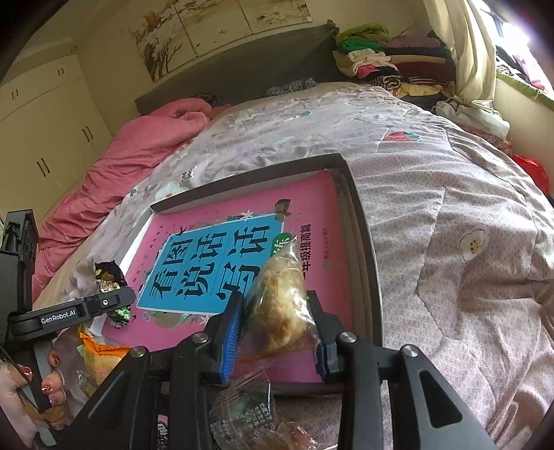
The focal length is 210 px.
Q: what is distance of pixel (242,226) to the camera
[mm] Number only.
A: 229
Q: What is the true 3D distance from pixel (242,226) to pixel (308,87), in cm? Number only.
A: 158.2
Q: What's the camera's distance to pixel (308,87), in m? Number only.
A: 1.275
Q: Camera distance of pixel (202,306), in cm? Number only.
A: 17.1
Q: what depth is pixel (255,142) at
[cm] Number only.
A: 47.2
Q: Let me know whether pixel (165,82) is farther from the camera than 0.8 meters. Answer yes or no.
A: yes
